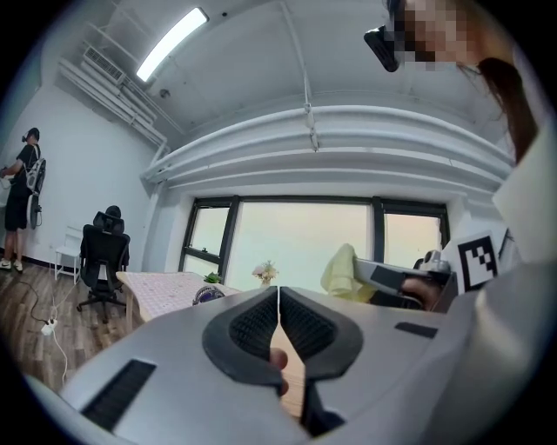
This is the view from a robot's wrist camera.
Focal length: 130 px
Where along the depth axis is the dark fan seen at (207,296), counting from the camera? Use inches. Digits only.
20.5
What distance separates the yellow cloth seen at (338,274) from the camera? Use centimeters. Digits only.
14.8
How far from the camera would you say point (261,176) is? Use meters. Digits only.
1.383
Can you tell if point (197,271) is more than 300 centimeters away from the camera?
No
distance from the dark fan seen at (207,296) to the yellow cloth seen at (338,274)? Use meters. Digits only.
0.618
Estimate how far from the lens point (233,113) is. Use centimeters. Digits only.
180.1
